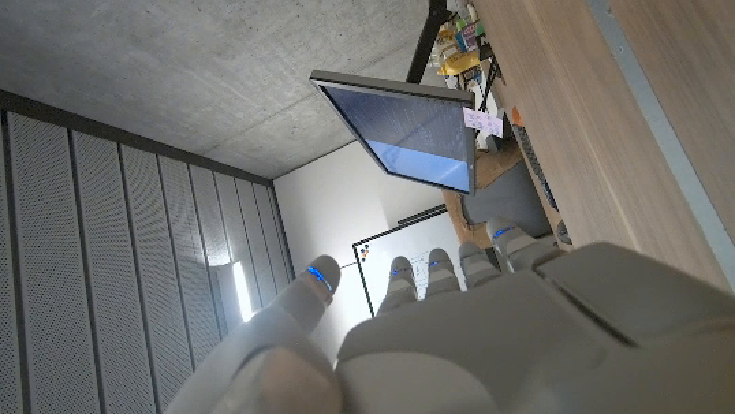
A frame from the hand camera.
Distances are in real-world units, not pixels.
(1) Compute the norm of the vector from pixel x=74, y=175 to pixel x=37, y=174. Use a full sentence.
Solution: In the real scene, pixel x=74, y=175 and pixel x=37, y=174 are separated by 11.8 centimeters, point to point.
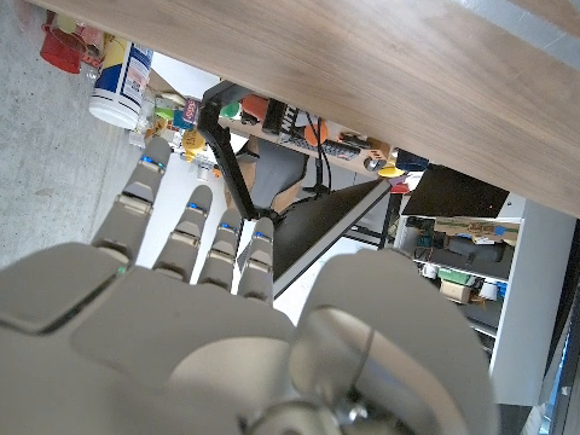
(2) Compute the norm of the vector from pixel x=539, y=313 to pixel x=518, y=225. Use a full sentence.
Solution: In the real scene, pixel x=539, y=313 and pixel x=518, y=225 are separated by 49.4 centimeters, point to point.
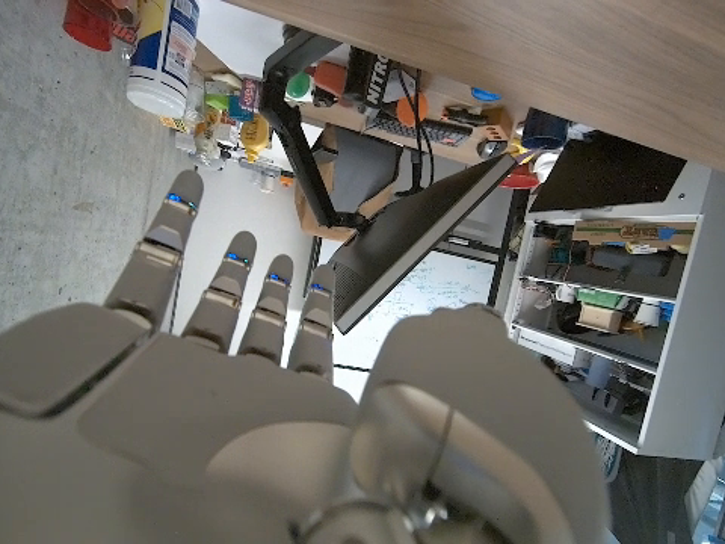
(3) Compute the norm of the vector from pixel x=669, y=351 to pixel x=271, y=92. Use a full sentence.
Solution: In the real scene, pixel x=669, y=351 and pixel x=271, y=92 are separated by 186.9 centimeters, point to point.
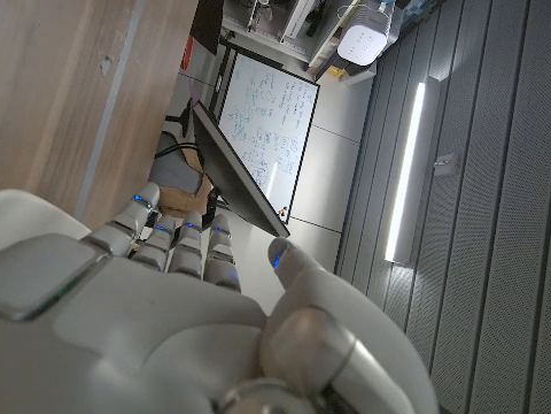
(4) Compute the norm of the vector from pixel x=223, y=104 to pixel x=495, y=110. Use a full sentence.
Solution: In the real scene, pixel x=223, y=104 and pixel x=495, y=110 are separated by 170.5 centimeters, point to point.
